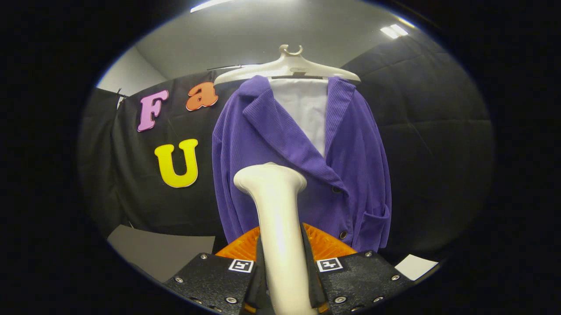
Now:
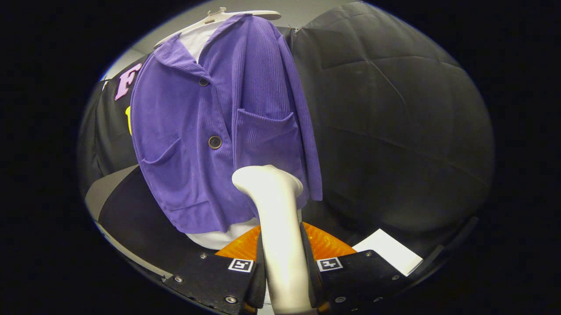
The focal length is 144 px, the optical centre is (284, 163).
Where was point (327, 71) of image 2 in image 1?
hidden
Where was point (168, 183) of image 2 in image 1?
hidden
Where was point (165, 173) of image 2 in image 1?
hidden
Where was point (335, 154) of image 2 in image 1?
hidden
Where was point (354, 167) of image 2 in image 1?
[393, 217]
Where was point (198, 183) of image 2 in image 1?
hidden
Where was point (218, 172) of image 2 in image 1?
hidden
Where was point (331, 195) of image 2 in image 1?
hidden
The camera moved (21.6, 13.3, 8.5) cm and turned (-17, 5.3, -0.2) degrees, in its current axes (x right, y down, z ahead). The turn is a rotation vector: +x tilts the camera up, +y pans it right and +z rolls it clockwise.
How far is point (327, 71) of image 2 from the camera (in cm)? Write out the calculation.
Match in image 1: hidden, so can't triangulate
Depth ≈ 58.9 cm
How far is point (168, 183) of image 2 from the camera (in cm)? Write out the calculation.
Match in image 1: hidden, so can't triangulate
Depth ≈ 21.5 cm
